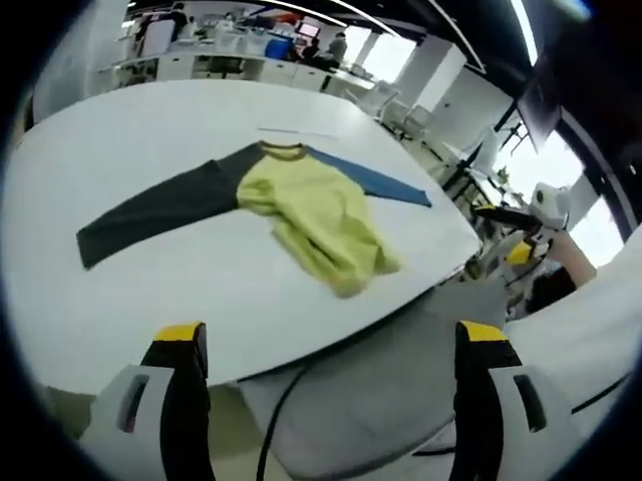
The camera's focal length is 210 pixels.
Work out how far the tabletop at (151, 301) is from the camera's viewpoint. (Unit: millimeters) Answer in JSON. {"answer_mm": 193}
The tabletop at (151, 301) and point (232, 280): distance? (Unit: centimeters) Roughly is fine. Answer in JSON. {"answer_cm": 12}
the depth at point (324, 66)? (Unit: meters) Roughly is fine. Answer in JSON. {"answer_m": 2.15}
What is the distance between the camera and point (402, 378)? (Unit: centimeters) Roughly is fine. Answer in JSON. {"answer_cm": 27}
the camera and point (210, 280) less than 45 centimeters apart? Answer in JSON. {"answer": true}
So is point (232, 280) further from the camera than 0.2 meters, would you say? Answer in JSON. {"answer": true}
